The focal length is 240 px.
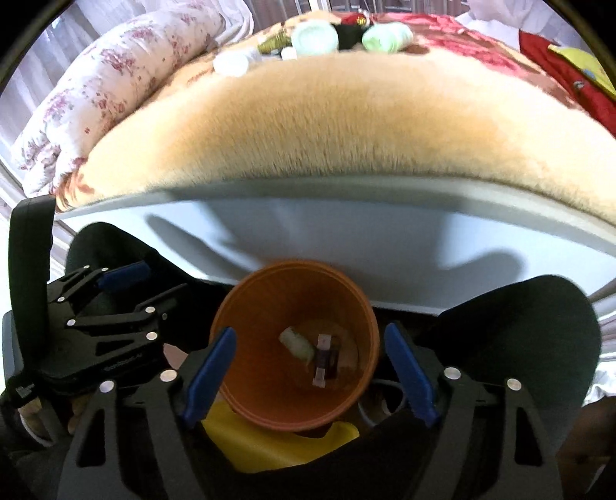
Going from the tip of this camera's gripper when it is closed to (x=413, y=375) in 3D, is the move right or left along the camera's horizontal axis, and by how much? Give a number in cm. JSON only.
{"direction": "right", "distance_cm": 3.8}

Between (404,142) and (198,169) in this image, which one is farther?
(198,169)

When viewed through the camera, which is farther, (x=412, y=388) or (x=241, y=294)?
(x=241, y=294)

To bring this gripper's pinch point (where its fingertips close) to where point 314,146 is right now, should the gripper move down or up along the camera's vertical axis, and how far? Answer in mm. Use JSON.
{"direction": "up", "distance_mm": 108}

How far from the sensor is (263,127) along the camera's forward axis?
0.129 metres

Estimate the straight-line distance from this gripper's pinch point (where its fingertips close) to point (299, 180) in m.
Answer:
0.105

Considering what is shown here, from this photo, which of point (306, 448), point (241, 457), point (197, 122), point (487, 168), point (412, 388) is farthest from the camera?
point (306, 448)

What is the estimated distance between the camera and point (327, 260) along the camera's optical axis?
1.083 ft

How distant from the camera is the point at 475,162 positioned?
102mm

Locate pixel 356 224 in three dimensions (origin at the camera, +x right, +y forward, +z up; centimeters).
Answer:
(4.7, 23.2, 4.3)

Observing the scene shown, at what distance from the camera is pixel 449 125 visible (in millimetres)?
95

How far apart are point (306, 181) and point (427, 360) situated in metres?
0.139

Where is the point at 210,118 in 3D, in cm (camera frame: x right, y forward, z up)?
(-7.3, 13.8, 10.9)

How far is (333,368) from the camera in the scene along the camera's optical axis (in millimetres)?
474

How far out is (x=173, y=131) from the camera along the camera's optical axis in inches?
5.96

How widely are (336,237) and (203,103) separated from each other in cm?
19.6

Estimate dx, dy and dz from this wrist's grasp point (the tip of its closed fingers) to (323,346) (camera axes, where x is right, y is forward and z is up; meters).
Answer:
(0.029, 0.365, -0.136)

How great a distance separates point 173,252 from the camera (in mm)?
461

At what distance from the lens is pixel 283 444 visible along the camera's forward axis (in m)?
0.267

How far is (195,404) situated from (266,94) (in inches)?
6.68

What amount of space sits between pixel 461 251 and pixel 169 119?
32.6cm

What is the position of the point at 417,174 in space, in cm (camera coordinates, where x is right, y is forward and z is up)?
(6.8, 13.1, 5.8)

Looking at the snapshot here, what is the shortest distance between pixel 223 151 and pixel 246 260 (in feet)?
0.895

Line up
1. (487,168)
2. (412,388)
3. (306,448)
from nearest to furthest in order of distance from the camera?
(412,388), (487,168), (306,448)

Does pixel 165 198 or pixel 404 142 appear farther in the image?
pixel 165 198

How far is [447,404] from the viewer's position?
2.24 inches

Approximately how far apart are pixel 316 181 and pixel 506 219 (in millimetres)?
156
